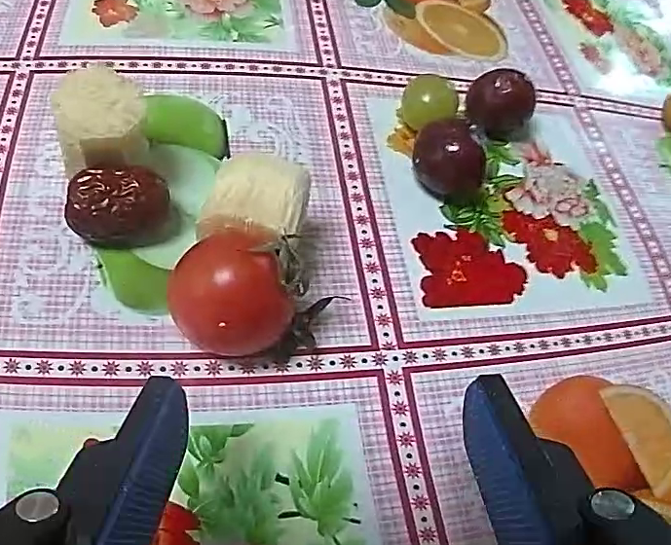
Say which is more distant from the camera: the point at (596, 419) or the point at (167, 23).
The point at (167, 23)
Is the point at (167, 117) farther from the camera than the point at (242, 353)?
Yes
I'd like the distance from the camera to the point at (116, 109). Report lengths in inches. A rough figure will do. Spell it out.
Six inches
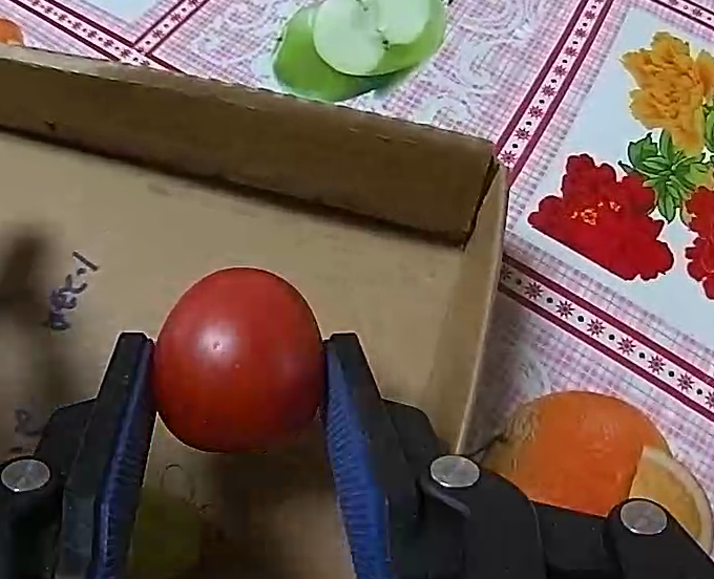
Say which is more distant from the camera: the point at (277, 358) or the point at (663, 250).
The point at (663, 250)
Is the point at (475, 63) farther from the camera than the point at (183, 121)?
Yes
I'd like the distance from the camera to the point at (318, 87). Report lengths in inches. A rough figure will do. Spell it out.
Seven inches
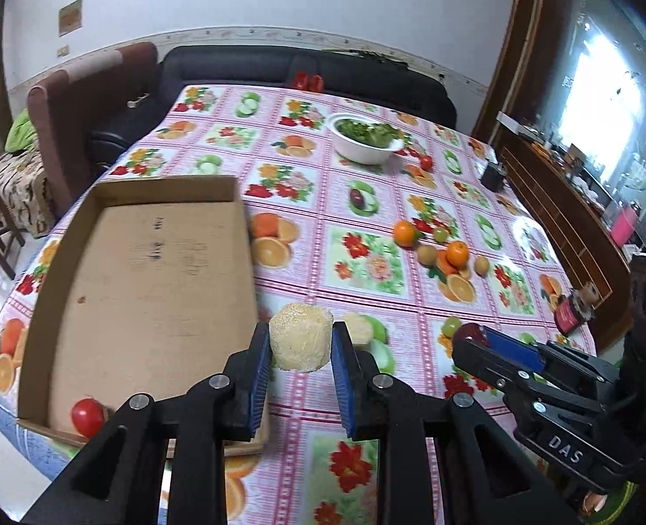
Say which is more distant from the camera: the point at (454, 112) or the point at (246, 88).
The point at (454, 112)
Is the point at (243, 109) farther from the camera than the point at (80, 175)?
No
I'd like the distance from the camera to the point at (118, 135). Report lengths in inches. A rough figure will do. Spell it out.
Thirty-five inches
